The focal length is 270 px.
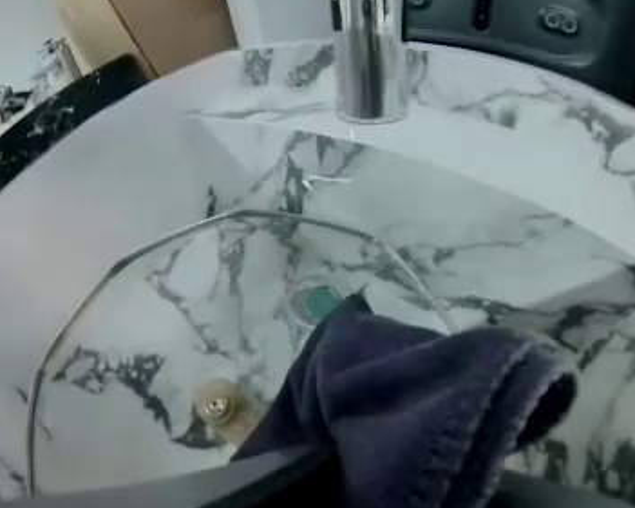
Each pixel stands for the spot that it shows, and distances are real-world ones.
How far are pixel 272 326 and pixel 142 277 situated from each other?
0.184 m

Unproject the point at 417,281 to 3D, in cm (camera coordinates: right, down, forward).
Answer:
(7.5, 1.9, 19.7)

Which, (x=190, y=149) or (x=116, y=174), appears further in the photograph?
(x=190, y=149)

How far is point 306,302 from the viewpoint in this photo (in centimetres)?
24.2

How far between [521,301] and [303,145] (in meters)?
0.176

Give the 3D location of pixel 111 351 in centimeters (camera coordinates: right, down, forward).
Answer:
(-21.1, 8.8, 23.5)

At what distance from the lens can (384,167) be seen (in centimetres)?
15.5

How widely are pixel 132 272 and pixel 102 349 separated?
0.091 m

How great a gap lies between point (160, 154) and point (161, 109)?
45 millimetres

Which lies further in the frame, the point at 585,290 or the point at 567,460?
the point at 585,290

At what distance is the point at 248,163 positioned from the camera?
0.245m

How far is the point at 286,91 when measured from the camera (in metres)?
0.250

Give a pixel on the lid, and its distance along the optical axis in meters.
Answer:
[129, 282], 0.290 meters

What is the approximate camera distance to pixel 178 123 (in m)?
0.269

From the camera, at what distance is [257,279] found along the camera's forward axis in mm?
270

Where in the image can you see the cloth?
(420, 409)

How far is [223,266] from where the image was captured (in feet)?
0.952

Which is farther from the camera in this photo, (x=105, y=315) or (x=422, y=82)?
(x=105, y=315)

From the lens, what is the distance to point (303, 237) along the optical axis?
0.275 meters
